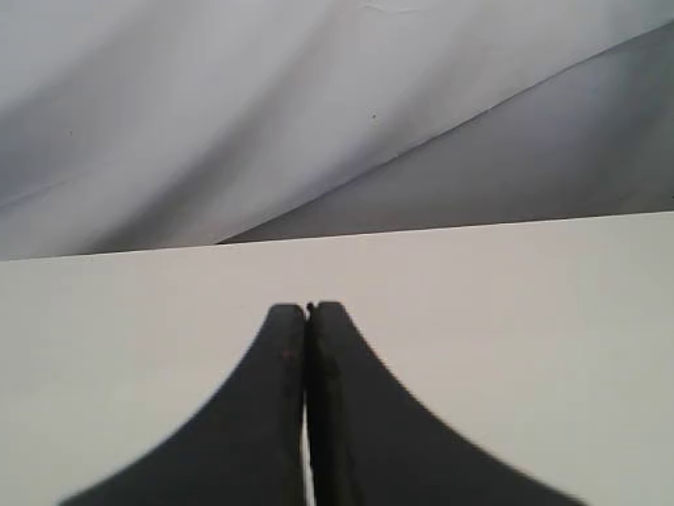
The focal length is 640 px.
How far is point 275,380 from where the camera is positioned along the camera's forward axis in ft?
0.291

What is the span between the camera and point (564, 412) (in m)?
0.454

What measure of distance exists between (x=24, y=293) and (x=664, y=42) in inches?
36.20

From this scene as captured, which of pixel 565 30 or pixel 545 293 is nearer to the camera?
pixel 545 293

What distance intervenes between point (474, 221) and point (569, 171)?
0.164 m

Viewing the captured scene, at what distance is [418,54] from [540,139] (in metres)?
0.243

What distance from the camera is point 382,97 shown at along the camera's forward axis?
0.921 meters

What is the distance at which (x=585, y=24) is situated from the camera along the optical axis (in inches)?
36.61

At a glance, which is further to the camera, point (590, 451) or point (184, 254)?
point (184, 254)

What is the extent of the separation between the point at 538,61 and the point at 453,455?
3.166 feet

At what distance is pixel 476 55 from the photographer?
922mm

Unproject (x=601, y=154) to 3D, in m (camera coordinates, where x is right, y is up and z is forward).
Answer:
(0.409, 0.155, 1.029)

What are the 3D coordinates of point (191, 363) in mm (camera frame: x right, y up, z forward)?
(-115, -87, 514)

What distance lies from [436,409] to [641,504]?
12.9cm

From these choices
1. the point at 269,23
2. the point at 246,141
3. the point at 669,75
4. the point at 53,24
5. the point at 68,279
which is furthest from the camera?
the point at 669,75

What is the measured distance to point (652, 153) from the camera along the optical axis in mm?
1040

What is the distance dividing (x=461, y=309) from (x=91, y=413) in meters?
0.311

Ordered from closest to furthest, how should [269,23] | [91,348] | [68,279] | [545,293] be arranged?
1. [91,348]
2. [545,293]
3. [68,279]
4. [269,23]

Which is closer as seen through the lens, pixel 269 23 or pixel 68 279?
pixel 68 279

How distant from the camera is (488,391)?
0.475 meters

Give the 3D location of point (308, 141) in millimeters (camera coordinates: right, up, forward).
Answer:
(-42, 162, 926)

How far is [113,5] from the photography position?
78.0 cm

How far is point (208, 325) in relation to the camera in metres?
0.563
